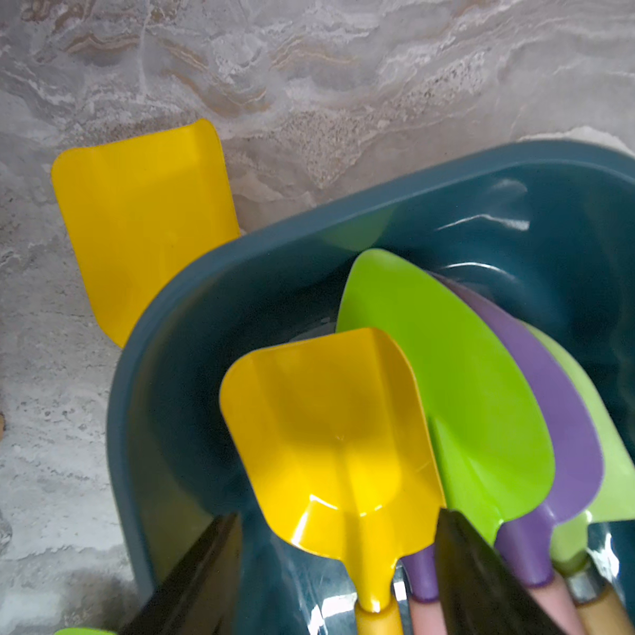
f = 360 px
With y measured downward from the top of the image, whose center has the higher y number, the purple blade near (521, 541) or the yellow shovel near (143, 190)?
the purple blade

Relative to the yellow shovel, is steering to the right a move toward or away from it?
away from

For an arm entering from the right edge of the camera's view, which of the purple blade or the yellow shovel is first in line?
the purple blade

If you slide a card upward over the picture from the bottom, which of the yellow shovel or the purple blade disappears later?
the yellow shovel

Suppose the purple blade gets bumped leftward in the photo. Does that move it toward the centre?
yes

